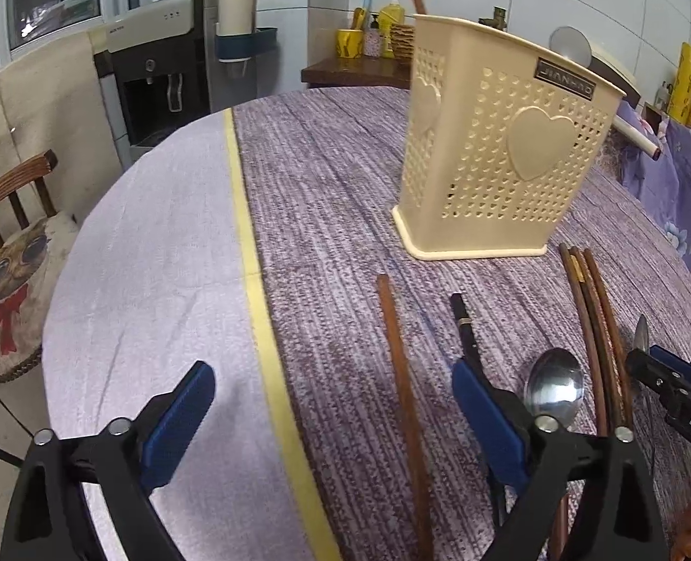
farther of the surface at (498, 461) and the surface at (356, 476): the surface at (356, 476)
farther target (the surface at (177, 283), the surface at (369, 47)): the surface at (369, 47)
the surface at (223, 308) depth: 172 millimeters
nearer to lens (the surface at (498, 485) / the surface at (350, 337)): the surface at (498, 485)
estimated 3D distance, the surface at (356, 476) to the surface at (498, 485): 70 millimeters
